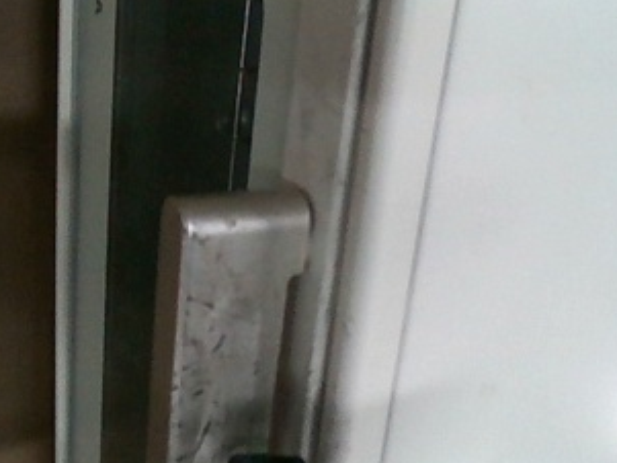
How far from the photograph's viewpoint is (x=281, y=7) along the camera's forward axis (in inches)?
6.32

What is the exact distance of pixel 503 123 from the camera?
151mm

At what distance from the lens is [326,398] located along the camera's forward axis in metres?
0.159

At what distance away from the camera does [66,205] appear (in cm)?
29.1

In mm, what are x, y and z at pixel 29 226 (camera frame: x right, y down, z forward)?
(-113, -2, 322)

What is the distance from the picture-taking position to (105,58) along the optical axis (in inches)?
9.89

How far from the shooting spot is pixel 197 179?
0.661 ft

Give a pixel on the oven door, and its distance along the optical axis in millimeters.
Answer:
(185, 62), 203 millimeters

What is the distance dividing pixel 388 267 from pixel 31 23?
0.207 metres

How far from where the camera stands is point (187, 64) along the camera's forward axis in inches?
7.94

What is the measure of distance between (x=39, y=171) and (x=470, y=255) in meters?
0.212

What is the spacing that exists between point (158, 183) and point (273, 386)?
3.29 inches

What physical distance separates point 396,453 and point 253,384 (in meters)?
0.035

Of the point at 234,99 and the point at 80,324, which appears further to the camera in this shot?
the point at 80,324

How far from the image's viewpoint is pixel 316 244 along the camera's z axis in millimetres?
154

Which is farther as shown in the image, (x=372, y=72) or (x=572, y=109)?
(x=572, y=109)

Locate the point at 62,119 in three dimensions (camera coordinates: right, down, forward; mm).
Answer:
(-87, -40, 282)
